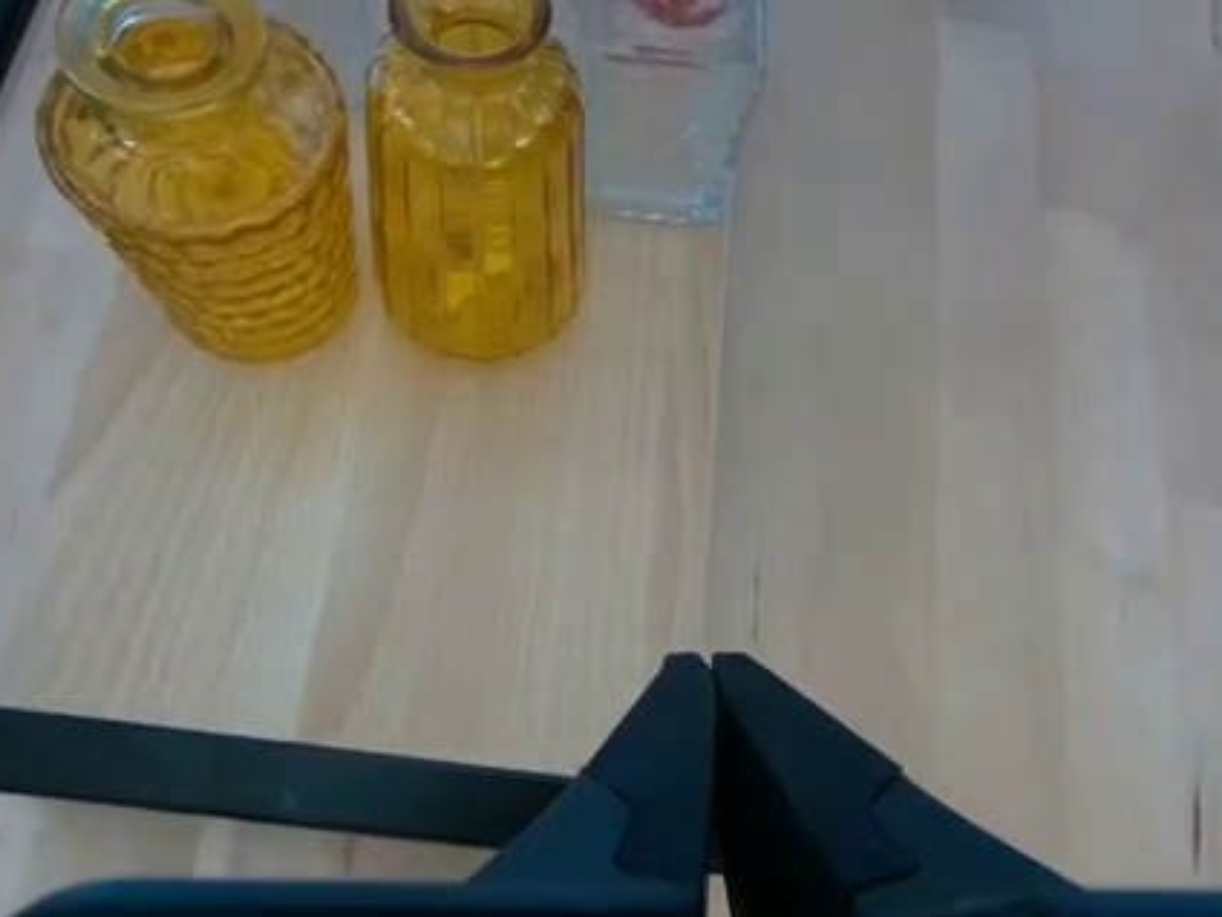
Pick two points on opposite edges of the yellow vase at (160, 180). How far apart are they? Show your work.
True size ~ 6.5 cm
Edges: (56, 180), (347, 180)
Size in pixels = 347 - 56 = 291 px
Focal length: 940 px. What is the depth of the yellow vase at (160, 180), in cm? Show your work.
Distance from the camera = focal length * true size / size in pixels = 940 * 6.5 / 291 = 21.0 cm
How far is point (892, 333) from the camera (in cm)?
37.7
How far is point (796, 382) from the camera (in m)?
0.364
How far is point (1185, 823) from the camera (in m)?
0.327
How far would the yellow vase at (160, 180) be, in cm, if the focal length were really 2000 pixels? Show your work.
Distance from the camera = focal length * true size / size in pixels = 2000 * 6.5 / 291 = 44.7 cm
